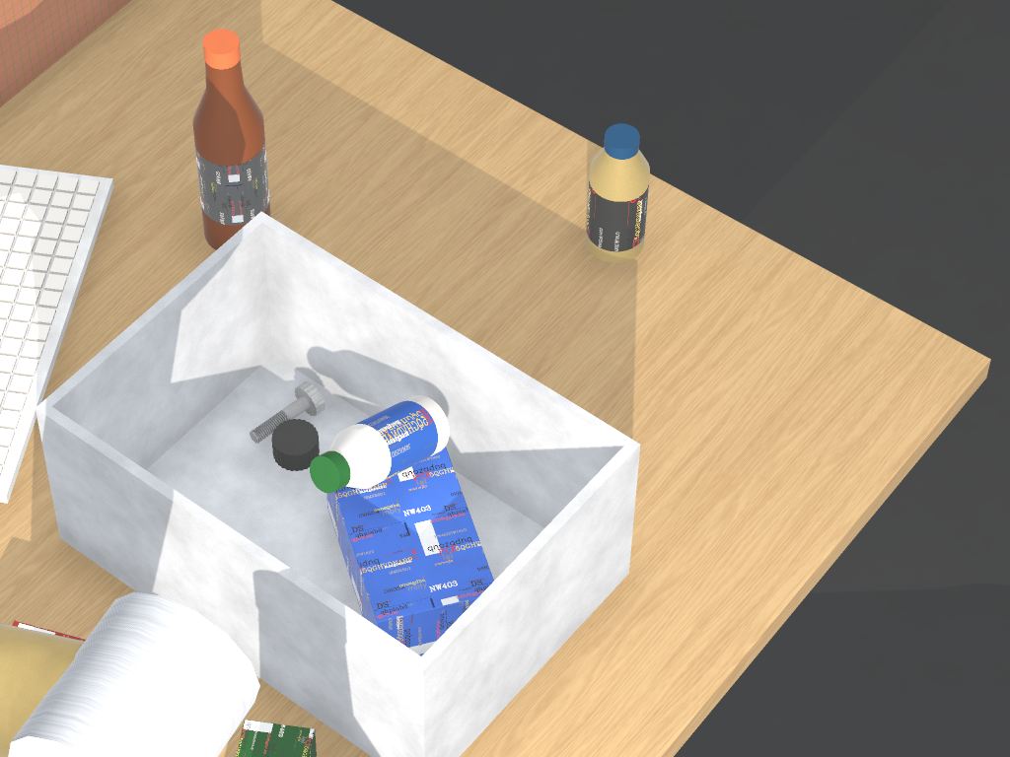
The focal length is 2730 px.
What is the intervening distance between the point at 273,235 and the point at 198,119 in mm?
159

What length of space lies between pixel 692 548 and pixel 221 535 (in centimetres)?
41.6

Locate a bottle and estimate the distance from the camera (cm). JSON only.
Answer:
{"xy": [229, 144], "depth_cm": 229.1}

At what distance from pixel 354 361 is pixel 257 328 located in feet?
0.313

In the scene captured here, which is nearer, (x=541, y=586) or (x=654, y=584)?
(x=541, y=586)

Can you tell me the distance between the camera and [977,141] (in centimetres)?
353.6

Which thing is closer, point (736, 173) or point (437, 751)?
point (437, 751)

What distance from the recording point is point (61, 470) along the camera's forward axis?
2.116 meters

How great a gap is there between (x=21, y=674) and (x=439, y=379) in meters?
0.686

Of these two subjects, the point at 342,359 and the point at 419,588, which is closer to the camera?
the point at 419,588

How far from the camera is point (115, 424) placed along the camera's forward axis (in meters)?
2.167

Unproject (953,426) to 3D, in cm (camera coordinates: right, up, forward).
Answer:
(53.2, -5.7, 323.9)

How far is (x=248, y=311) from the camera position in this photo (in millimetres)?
2252

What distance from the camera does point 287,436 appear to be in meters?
2.244

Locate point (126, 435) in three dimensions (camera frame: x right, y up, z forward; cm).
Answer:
(-30.4, -4.6, 219.0)

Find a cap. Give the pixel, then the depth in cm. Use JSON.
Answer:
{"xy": [295, 445], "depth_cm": 223.8}

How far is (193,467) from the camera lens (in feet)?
7.377

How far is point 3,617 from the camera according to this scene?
84.89 inches

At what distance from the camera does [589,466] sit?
211.0 cm
